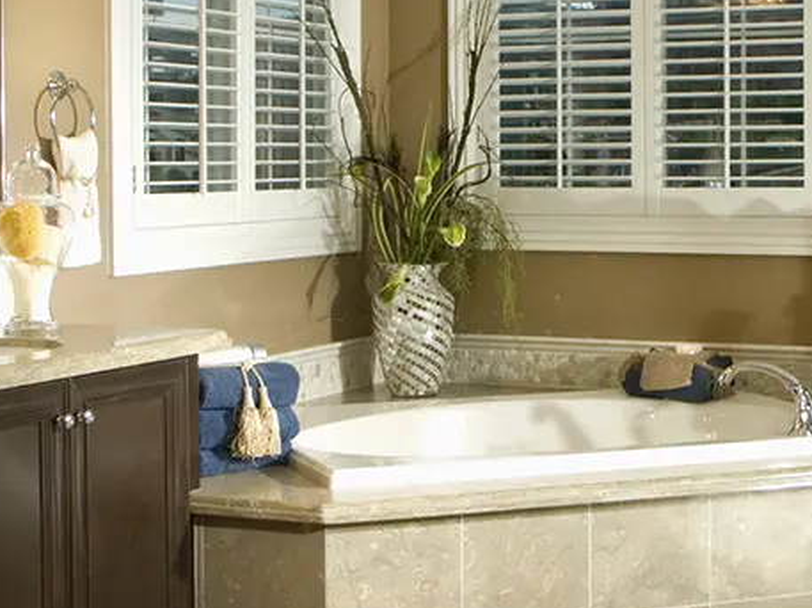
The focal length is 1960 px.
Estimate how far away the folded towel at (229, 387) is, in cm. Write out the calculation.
Endpoints: (199, 387), (300, 383)
Actual size ~ 20.0 cm
Size in pixels = sqrt((300 - 199)**2 + (387 - 383)**2) = 101 px
Distance from the camera = focal length * actual size / size in pixels = 1960 * 20.0 / 101 = 388.1 cm
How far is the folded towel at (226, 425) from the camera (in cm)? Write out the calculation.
Endpoints: (199, 430), (299, 430)
Actual size ~ 20.0 cm
Size in pixels = 299 - 199 = 100 px
Distance from the camera = focal length * actual size / size in pixels = 1960 * 20.0 / 100 = 392.0 cm
